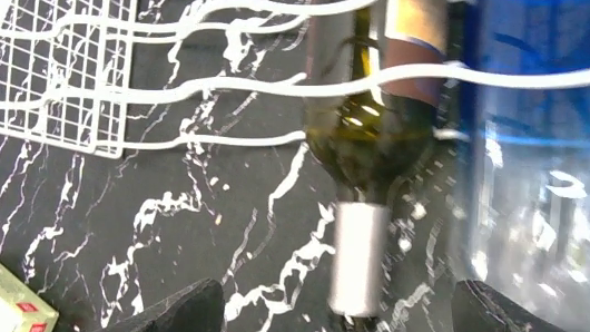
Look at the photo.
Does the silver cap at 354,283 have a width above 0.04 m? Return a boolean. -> false
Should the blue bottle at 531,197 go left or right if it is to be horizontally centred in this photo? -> left
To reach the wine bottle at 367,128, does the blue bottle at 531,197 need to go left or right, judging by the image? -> left
